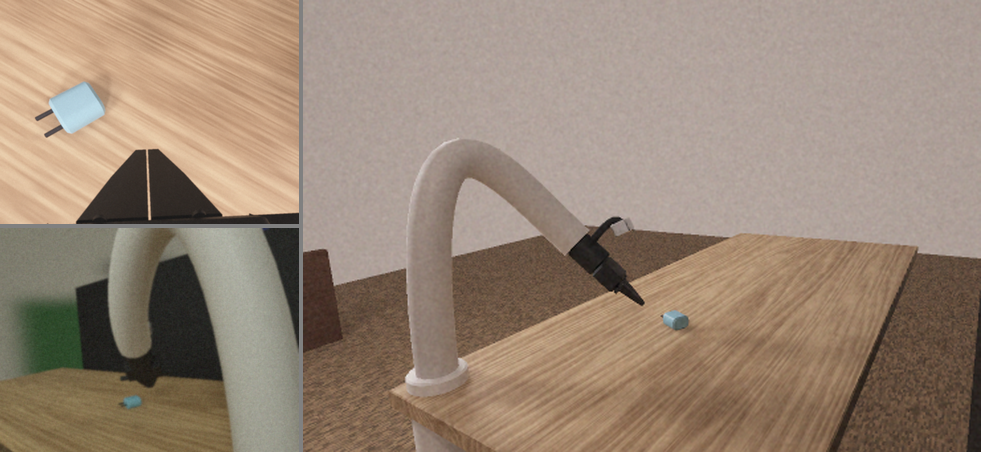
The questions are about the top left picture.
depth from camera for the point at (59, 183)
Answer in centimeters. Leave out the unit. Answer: 17.9
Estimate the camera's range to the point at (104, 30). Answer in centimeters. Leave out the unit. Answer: 25.1
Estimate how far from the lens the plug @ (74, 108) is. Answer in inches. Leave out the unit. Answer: 7.1
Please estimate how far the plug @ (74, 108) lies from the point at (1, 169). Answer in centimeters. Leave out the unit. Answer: 8.4
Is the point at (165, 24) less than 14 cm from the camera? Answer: No.
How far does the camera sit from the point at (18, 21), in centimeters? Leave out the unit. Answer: 24.4
